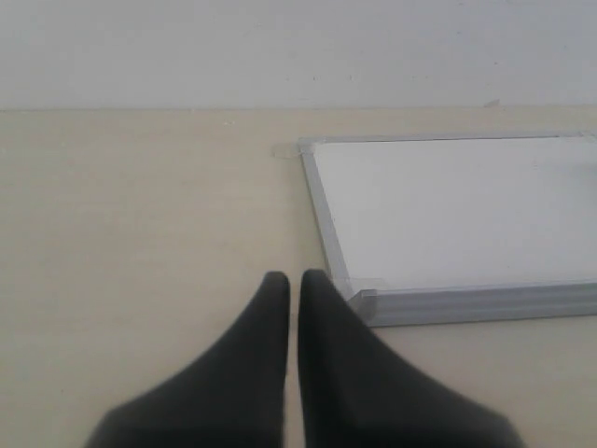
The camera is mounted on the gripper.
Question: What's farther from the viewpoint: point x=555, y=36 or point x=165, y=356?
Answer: Point x=555, y=36.

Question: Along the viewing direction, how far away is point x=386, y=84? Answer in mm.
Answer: About 675 millimetres.

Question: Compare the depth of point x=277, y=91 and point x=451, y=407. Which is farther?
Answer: Point x=277, y=91.

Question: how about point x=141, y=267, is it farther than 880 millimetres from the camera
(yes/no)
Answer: No.

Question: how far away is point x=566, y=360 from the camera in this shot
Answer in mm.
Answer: About 319 millimetres.

